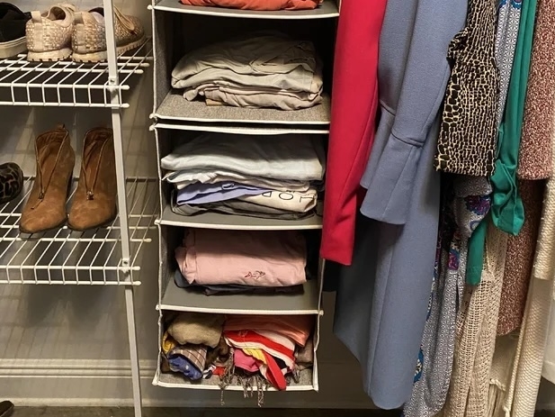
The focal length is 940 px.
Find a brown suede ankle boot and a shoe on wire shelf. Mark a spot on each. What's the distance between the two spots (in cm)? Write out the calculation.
Brown suede ankle boot: pixel (49, 183), depth ≈ 176.3 cm
Shoe on wire shelf: pixel (97, 37), depth ≈ 163.1 cm
Difference across the image ≈ 28.7 cm
Depth difference = 176.3 − 163.1 = 13.2 cm
Straight-line distance = √(difference across the image² + depth difference²) = √(28.7² + 13.2²) = 31.6 cm
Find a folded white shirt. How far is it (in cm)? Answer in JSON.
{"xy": [253, 156], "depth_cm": 161.0}
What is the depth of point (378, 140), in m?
1.471
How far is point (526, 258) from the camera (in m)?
1.594
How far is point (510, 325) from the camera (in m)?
1.642
